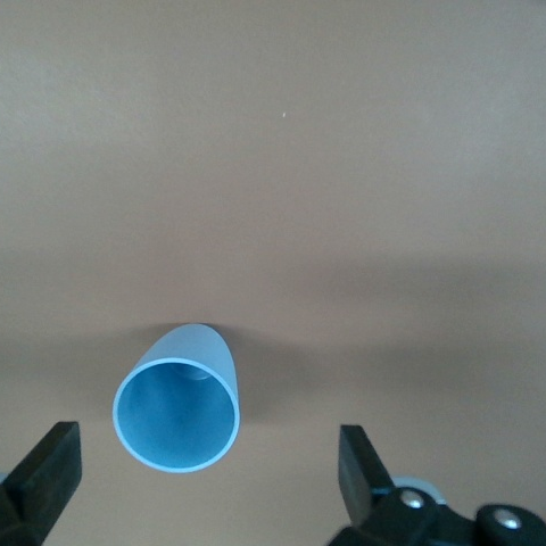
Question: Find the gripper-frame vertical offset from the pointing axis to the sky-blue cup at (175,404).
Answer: The gripper should go 6.1 cm down.

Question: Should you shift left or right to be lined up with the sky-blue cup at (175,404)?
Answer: I'm going with left.

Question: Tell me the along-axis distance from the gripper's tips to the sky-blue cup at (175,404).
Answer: 17.2 cm more.

